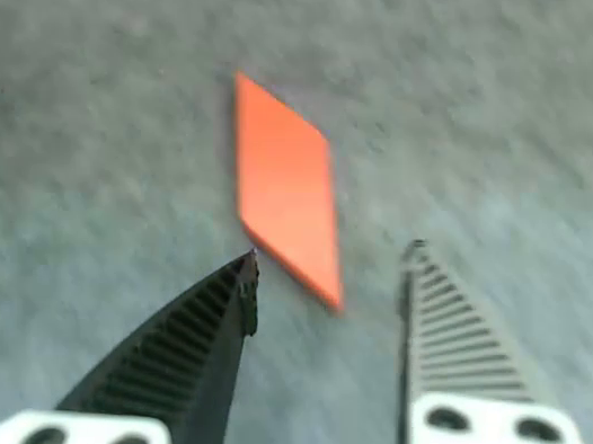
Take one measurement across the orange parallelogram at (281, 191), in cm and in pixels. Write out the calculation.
True size ≈ 2.8 cm
Edges: (236, 195), (332, 187)
Size in pixels = sqrt((332 - 236)^2 + (195 - 187)^2) = 96 px
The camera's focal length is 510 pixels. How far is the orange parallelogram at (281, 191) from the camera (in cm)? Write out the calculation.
Depth = focal length * true size / size in pixels = 510 * 2.8 / 96 = 14.9 cm
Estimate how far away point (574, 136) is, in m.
0.157
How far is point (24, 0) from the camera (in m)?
0.186
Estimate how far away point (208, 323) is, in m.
0.103
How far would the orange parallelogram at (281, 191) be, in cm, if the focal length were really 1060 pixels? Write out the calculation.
Depth = focal length * true size / size in pixels = 1060 * 2.8 / 96 = 30.9 cm
